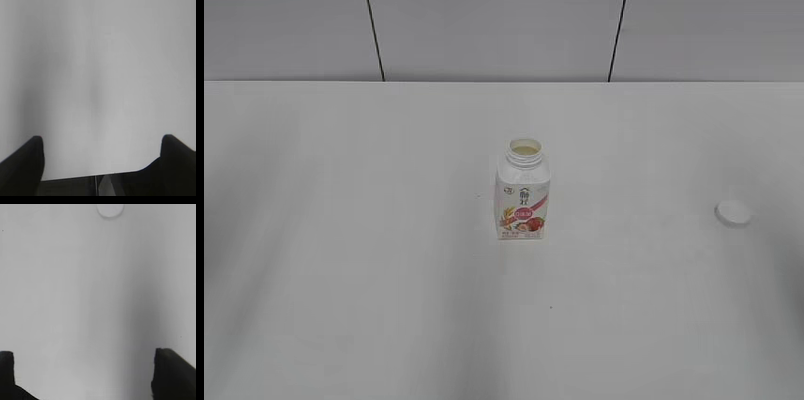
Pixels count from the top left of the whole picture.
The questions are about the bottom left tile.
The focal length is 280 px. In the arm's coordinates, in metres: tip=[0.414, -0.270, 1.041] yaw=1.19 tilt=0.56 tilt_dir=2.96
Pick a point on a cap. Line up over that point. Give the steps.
Cap: pixel (110, 205)
Going straight down, the gripper lands at: (105, 353)
Offset right in the image ≈ 0.011 m
Offset up in the image ≈ 0.209 m
Image right, in the arm's axes = (cos(yaw), sin(yaw)) = (cos(1.19), sin(1.19)) = (0.372, 0.928)
Image up, in the arm's axes = (-sin(yaw), cos(yaw)) = (-0.928, 0.372)
Move = offset right · image right + offset up · image up = 0.011 · (0.372, 0.928) + 0.209 · (-0.928, 0.372) = (-0.190, 0.088) m
Target = tip + move = (0.414, -0.270) + (-0.190, 0.088) = (0.224, -0.182) m
Length of the move = √((-0.190)² + 0.088²) = 0.209 m
Already lined up (within 0.02 m)? 0.209 ≥ 0.02, so no
